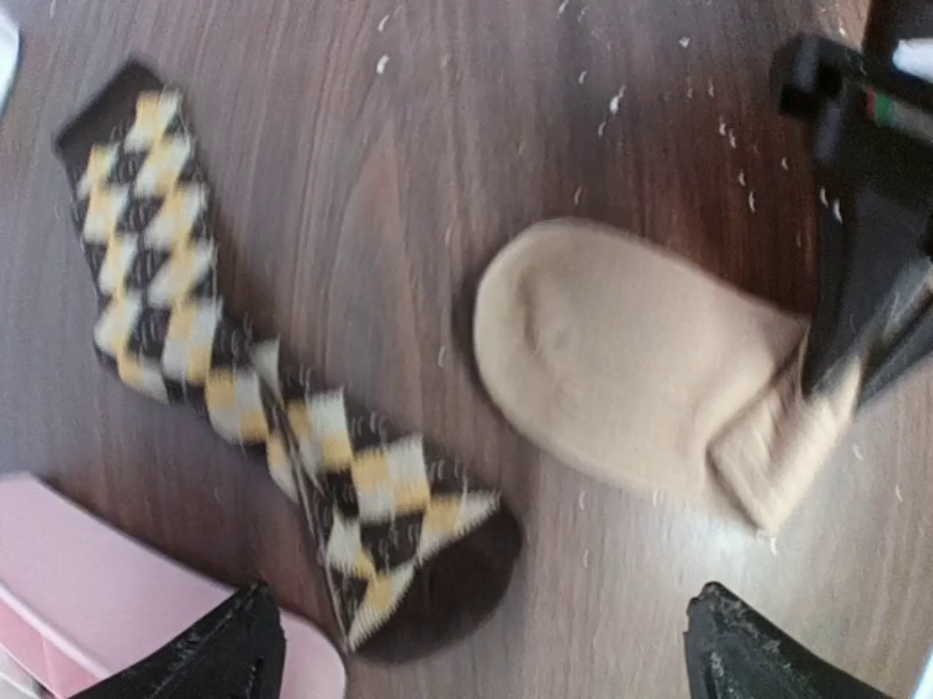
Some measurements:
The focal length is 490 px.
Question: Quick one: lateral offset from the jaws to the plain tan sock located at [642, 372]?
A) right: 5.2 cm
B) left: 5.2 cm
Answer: A

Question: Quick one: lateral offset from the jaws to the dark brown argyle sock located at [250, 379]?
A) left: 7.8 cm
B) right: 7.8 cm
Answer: A

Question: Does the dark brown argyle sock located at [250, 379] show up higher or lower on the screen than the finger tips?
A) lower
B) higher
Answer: B

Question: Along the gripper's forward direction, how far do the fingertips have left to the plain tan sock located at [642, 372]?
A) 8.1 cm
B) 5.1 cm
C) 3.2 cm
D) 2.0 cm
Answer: A

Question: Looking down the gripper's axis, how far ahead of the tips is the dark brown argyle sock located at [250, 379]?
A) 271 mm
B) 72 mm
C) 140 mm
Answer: B

